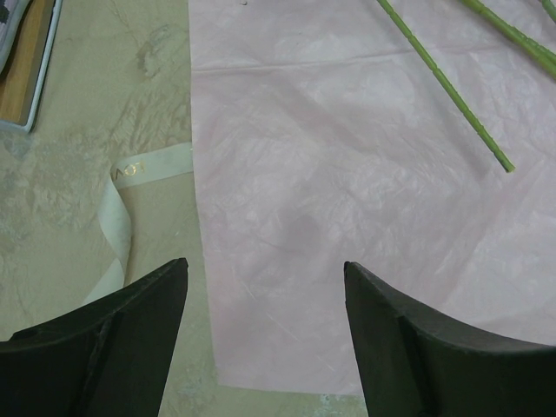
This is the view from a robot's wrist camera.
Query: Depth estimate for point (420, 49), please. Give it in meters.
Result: 0.256
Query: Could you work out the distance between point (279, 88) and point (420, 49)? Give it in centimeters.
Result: 11.2
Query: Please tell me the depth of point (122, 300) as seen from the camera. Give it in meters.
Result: 0.096
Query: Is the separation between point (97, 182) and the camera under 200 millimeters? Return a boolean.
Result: False
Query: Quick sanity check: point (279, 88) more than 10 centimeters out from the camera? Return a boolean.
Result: True
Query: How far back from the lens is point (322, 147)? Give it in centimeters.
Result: 27.1
